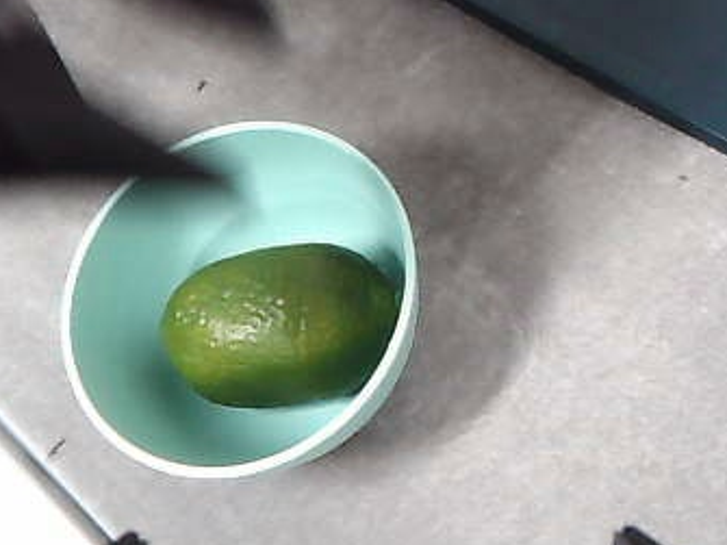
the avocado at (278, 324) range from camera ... 30.6 centimeters.
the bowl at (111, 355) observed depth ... 32.9 centimeters.
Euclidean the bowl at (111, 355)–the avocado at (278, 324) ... 6.4 centimeters.
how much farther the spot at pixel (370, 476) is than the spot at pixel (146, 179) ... 9.0 centimeters.
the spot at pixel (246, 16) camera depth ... 24.5 centimeters.
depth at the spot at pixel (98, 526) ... 35.7 centimeters.
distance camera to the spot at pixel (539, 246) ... 34.3 centimeters.
